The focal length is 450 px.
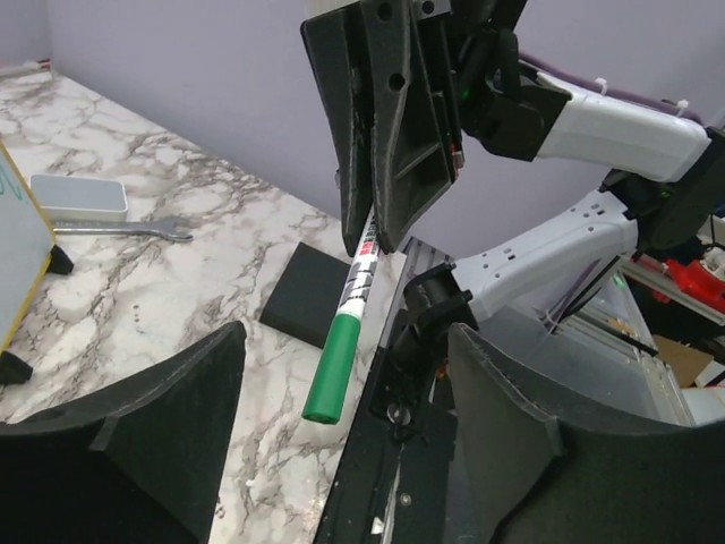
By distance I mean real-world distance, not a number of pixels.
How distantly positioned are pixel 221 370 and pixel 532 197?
722 mm

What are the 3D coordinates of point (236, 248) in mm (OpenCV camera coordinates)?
(-184, -41, 629)

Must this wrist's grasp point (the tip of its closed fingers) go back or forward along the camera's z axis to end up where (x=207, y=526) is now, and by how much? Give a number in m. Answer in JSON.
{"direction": "back", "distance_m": 0.039}

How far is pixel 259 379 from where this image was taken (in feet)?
1.609

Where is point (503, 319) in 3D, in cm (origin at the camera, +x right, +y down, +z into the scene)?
(24.0, 7.2, 77.6)

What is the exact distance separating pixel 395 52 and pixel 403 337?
39.8cm

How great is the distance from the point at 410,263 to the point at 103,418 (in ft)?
2.382

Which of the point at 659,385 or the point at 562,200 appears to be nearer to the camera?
the point at 562,200

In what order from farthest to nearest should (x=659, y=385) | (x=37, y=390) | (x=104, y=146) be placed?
(x=659, y=385) → (x=104, y=146) → (x=37, y=390)

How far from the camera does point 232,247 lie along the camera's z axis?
629 mm

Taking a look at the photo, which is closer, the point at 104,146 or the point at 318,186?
the point at 104,146

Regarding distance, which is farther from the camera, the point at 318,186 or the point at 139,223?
the point at 318,186

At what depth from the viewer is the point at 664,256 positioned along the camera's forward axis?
117.3cm

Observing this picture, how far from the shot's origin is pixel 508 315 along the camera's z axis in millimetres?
792

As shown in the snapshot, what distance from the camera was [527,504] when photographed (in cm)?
7.4

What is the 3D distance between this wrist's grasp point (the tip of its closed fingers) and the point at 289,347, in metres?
0.405

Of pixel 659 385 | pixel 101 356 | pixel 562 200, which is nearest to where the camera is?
pixel 101 356

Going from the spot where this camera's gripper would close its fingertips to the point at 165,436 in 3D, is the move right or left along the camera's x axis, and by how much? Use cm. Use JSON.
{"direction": "left", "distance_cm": 3.2}

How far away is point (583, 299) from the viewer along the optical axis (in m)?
0.773

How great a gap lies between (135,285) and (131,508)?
0.496 metres

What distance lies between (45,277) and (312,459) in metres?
0.344

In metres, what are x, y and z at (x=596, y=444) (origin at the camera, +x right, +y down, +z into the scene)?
(0.027, 0.020, 0.052)

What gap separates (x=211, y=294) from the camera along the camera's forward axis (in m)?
0.550

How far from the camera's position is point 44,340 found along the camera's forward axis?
16.58 inches

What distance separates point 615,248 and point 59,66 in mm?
974

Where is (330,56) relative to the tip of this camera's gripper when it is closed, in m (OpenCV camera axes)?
(-0.011, -0.128, 0.070)

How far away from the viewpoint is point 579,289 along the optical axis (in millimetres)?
765
